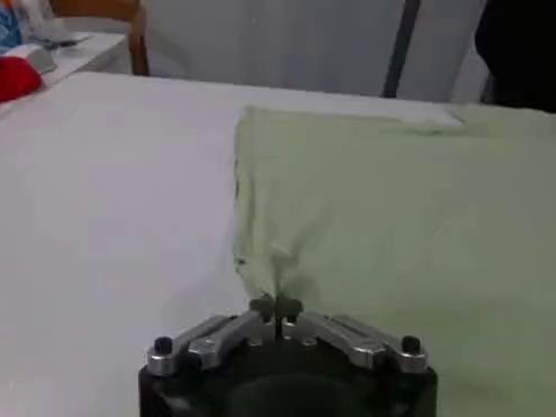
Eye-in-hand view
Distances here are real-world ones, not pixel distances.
Length of the straight line joining the point at [411, 287] and the point at [467, 237]?
Answer: About 10.1 centimetres.
Length of the straight line joining the point at [198, 168] and the point at [16, 127]?
Answer: About 26.9 centimetres.
Length of the straight line joining the point at [171, 147] and the point at [470, 330]?
Answer: About 37.1 centimetres.
Answer this for the image: the point at [14, 178] closer to the camera than the point at [16, 127]? (yes/no)
Answer: Yes.
i need the depth for the point at [411, 287]
Answer: About 31.2 centimetres.
Compute the depth of the point at [171, 147] in camera coordinates.
Answer: About 46.6 centimetres.
what is distance of the point at [470, 330] to the camera
Answer: About 28.4 centimetres.
Find the distance between the point at [467, 237] and the camera.
Answer: About 37.1 centimetres.
